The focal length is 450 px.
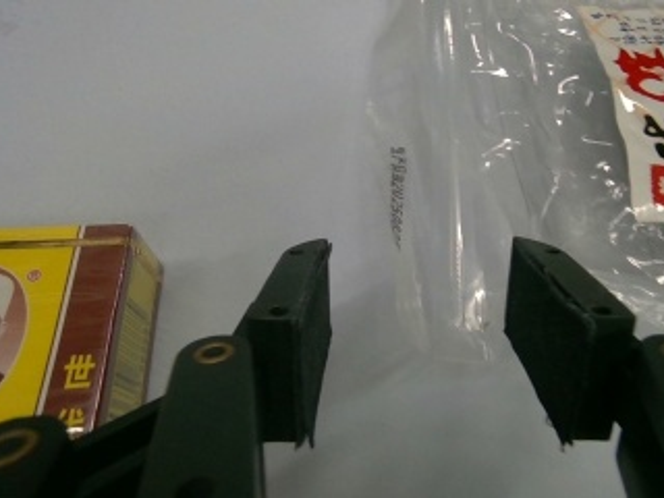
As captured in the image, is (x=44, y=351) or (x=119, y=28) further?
(x=119, y=28)

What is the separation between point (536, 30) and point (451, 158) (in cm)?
8.7

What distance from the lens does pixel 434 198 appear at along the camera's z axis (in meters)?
0.15

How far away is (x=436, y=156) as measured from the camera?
0.504 ft

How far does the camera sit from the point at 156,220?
140mm

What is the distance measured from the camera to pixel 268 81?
0.17 metres

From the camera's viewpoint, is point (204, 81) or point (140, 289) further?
point (204, 81)

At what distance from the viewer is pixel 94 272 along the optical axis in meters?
0.11

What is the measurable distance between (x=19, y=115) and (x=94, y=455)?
14.1cm

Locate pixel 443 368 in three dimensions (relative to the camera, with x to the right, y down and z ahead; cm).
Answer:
(3.0, 3.3, 12.0)

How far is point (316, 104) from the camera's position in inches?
6.43

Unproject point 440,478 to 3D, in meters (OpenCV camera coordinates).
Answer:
(0.027, 0.056, 0.108)

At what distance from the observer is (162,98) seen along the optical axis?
6.41 inches

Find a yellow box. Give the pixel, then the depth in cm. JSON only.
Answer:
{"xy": [32, 316], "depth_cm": 10.1}

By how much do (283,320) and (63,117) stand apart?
13.3cm

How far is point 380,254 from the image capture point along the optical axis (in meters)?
0.14

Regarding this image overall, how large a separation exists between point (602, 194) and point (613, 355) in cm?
10.4
